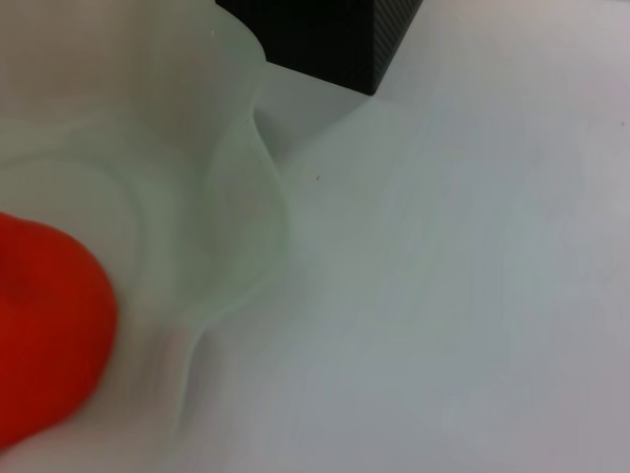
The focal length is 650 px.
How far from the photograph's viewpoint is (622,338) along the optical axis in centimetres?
22.6

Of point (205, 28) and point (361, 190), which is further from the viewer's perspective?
point (361, 190)

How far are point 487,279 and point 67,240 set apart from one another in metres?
0.15

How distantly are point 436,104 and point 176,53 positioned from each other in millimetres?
107

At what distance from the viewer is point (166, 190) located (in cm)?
25.9

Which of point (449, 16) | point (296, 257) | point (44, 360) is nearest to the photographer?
point (44, 360)

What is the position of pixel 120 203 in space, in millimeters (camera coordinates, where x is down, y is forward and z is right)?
(-13, 260, -78)

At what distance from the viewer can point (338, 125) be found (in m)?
0.27

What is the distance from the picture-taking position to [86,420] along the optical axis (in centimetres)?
21.6

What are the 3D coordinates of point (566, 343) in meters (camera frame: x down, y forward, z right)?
(0.037, 0.226, 0.086)

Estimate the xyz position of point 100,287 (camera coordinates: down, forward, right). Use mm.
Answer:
(17, 220, -73)

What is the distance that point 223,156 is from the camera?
0.22m

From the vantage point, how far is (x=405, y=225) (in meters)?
0.25

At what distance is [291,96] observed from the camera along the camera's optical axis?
27.8 cm

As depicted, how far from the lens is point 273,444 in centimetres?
22.0

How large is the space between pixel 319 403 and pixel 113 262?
96mm

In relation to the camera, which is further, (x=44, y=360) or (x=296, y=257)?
(x=296, y=257)

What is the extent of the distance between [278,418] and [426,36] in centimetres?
17.3

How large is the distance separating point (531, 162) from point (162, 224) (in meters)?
0.15

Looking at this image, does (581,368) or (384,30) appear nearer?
(581,368)

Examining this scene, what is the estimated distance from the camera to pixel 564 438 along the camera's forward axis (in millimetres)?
214

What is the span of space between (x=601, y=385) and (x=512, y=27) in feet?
0.51

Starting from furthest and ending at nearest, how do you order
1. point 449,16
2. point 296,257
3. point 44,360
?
point 449,16 > point 296,257 > point 44,360
